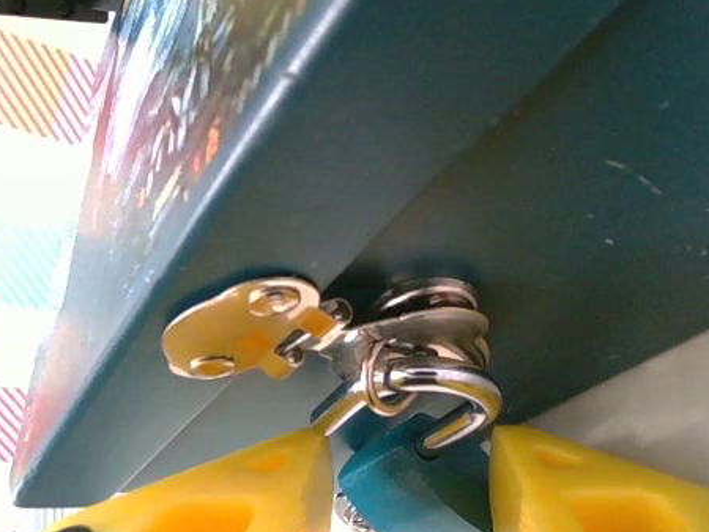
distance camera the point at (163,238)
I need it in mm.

Seen from the camera, the point at (163,238) lies at a depth of 63 mm.

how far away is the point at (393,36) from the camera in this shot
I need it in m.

The range from the camera to the point at (393,36) is 0.039 m.

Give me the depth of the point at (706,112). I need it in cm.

The estimated depth of the point at (706,112) from the camera is 5.2 cm.

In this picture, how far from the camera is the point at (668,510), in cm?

The point at (668,510) lies at roughly 6.6 cm from the camera.

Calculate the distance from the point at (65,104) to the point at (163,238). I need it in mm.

The segment joining the point at (65,104) and the point at (163,238) has a length of 641 mm.

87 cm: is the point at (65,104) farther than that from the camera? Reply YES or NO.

NO

